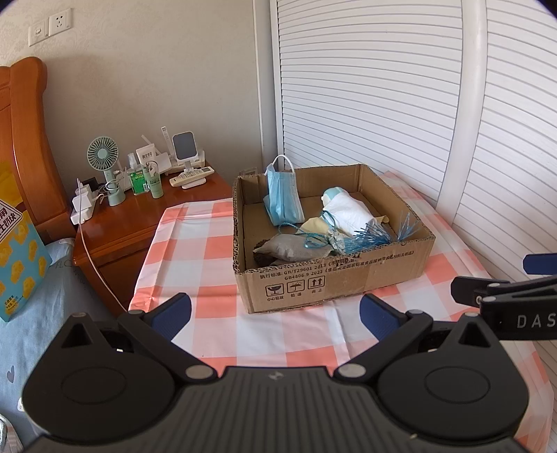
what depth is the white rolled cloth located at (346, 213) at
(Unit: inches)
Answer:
14.5 inches
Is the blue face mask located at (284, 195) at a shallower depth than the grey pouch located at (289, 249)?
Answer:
No
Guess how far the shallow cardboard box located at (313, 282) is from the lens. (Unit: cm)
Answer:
29.0 centimeters
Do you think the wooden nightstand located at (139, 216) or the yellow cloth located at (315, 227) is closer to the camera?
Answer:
The yellow cloth
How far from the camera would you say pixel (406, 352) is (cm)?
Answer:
7.0 centimeters
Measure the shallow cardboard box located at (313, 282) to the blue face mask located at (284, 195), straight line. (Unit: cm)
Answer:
16.6 centimeters
